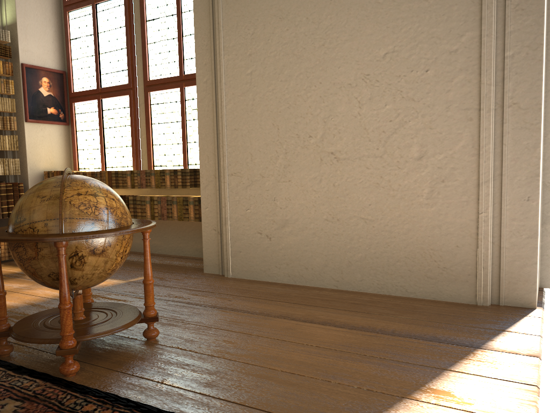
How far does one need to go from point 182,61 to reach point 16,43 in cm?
312

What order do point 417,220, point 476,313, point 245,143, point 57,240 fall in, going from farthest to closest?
point 245,143, point 417,220, point 476,313, point 57,240

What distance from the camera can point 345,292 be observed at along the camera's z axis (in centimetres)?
535

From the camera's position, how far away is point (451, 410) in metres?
2.70

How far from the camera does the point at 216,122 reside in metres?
6.22

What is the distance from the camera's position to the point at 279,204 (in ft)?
18.9

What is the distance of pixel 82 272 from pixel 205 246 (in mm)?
3094

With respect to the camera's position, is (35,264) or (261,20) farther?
(261,20)

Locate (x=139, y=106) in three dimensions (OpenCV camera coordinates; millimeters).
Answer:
(-2311, -1869, 8114)

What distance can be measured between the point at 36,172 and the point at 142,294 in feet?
14.5

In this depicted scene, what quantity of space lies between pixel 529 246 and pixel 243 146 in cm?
337

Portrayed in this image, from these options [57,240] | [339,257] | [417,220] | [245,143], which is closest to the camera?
[57,240]

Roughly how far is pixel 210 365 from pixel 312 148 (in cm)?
291

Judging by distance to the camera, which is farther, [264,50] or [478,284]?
[264,50]

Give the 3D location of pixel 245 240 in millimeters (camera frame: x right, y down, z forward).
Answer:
(-373, 307, 6071)

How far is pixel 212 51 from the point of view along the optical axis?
20.1 ft

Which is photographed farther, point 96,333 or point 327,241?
point 327,241

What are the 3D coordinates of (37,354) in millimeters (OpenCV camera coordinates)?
(-1852, 1077, 3720)

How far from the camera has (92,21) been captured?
329 inches

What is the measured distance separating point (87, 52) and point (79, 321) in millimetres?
6428

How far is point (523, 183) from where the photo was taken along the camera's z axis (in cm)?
451

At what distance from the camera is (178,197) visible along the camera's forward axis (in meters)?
7.03

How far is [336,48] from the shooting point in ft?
17.1
